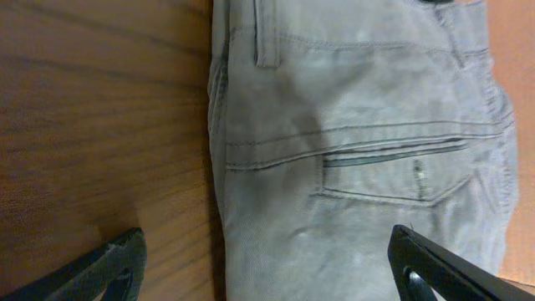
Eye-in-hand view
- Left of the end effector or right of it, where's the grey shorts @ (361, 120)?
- Right
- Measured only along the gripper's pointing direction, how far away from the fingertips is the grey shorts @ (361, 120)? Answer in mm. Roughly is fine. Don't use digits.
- Fifty-nine millimetres
